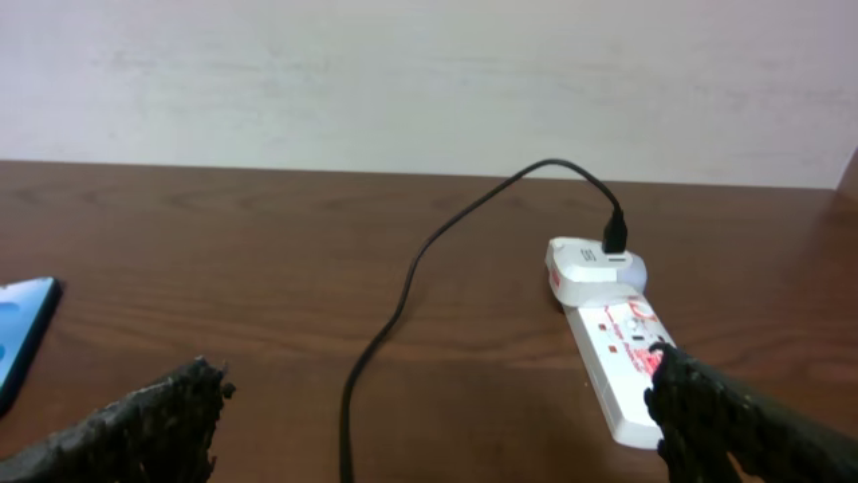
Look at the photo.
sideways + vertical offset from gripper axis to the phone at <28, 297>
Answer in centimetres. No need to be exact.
Left 33 centimetres, down 12 centimetres.

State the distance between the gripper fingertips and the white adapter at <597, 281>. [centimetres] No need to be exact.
27 centimetres.

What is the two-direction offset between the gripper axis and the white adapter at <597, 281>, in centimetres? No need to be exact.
Right 13 centimetres, down 9 centimetres.

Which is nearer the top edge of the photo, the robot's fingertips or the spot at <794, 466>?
The robot's fingertips.

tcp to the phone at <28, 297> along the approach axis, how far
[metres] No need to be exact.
0.23 metres.

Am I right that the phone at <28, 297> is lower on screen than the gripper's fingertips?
No.

